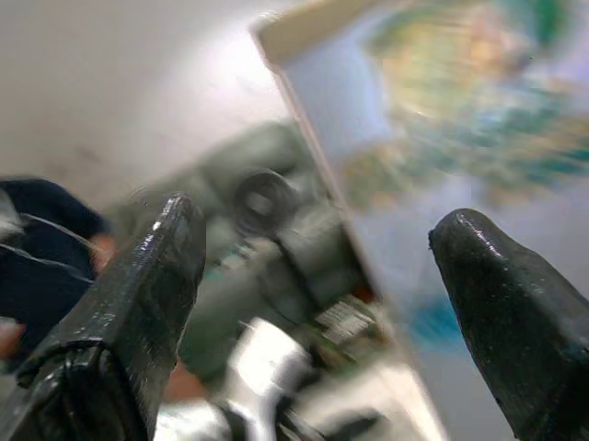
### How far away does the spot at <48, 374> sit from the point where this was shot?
5.7cm

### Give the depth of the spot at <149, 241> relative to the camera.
7.5cm

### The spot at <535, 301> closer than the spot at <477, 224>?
yes

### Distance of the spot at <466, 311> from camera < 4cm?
no

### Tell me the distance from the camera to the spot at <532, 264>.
7.1cm

